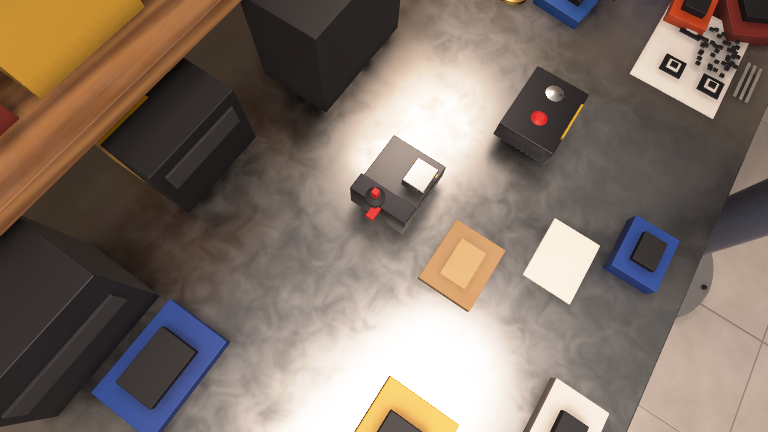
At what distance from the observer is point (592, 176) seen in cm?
97.3

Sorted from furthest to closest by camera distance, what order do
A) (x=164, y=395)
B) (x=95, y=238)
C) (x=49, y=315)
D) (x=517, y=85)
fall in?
(x=517, y=85) → (x=95, y=238) → (x=164, y=395) → (x=49, y=315)

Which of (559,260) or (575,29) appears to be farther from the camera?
(575,29)

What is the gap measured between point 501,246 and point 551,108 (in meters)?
0.32

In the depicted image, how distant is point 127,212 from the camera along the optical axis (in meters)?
0.90

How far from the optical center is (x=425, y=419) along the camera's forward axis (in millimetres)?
774

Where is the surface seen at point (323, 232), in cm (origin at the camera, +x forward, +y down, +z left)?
(90.3, 3.5, 12.7)

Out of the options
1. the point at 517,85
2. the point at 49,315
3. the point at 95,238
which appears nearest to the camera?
the point at 49,315

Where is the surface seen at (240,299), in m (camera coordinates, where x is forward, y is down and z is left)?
(0.852, 0.165, 0.283)

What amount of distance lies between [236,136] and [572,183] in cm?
73.6

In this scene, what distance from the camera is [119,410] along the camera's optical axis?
2.480ft

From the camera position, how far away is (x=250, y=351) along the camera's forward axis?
82.3 centimetres

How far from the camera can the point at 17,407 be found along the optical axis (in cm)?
65.0

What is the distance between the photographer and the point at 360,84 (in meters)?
1.02

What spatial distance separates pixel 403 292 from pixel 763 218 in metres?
1.07

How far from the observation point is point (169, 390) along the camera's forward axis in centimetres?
76.9

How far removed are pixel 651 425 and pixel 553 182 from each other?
48.60 inches

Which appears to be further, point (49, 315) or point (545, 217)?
point (545, 217)

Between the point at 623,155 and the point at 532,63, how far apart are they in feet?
1.01

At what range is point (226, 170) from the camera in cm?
93.7

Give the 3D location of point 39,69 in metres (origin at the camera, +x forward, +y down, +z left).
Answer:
(0.627, -0.213, 0.500)

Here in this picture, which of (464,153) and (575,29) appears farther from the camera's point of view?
(575,29)

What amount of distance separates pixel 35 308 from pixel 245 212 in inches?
15.09
